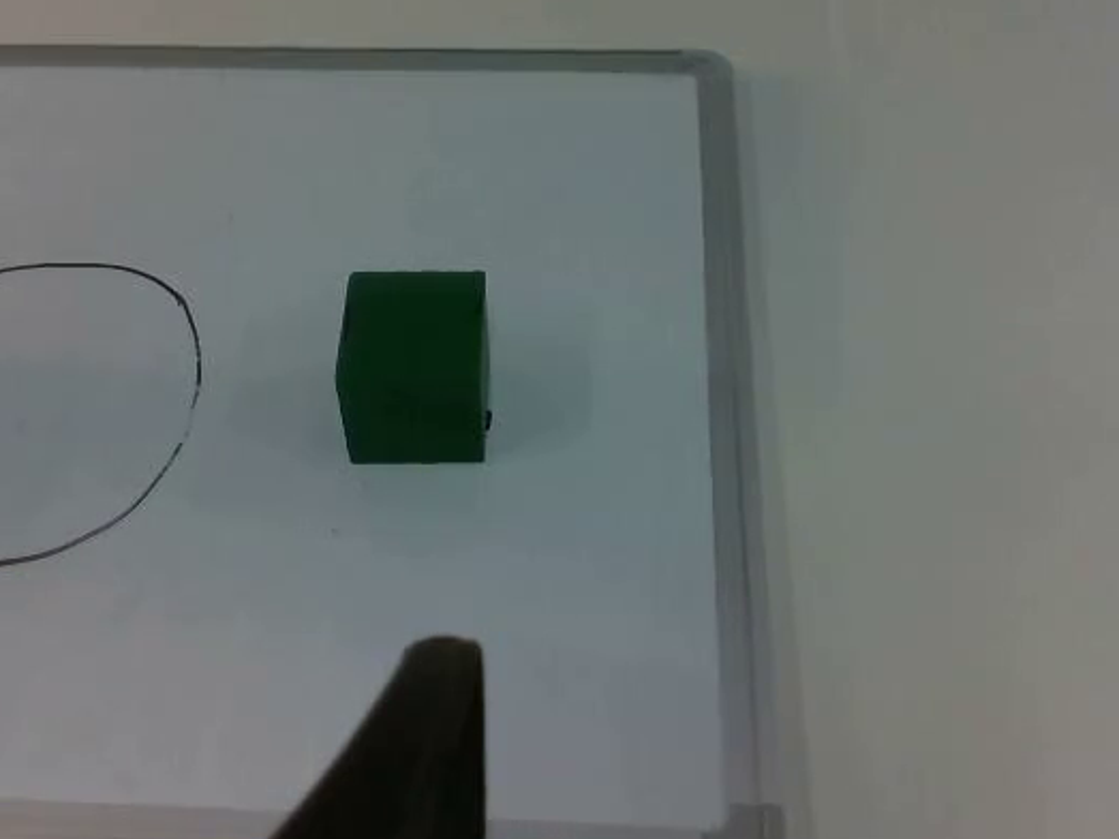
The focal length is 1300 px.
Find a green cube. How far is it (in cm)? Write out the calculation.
Position in the image: (416, 334)
Edge pixels: (411, 272), (411, 461)
Size in the image = 461 − 272 = 189 px
Real size ≈ 6.8 cm
Depth = focal length × real size / size in the image = 1300 × 6.8 / 189 = 46.8 cm
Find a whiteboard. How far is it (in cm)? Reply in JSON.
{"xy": [191, 660], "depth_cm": 42.5}
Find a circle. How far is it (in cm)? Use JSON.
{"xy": [31, 392], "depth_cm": 50.2}
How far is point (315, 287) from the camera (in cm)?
53.4
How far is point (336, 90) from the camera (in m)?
0.620
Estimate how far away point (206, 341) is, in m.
0.517
